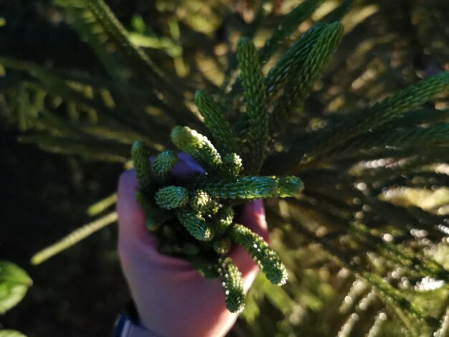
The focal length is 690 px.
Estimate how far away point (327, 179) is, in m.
0.569
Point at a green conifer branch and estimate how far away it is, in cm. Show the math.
Position in the image: (254, 103)
Endpoints: (248, 39), (258, 171)
Size in pixels = sqrt((258 - 248)^2 + (171 - 39)^2) = 132 px
Actual size: about 8.3 cm
Distance from the camera = focal length * actual size / size in pixels = 690 * 8.3 / 132 = 43.4 cm
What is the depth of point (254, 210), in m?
0.502
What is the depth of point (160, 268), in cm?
47.8
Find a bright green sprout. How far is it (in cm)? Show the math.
Position in the image: (260, 253)
Endpoints: (234, 224), (285, 281)
Size in pixels = sqrt((285 - 234)^2 + (281 - 224)^2) = 76 px
Actual size: about 4.8 cm
Distance from the camera = focal length * actual size / size in pixels = 690 * 4.8 / 76 = 43.6 cm
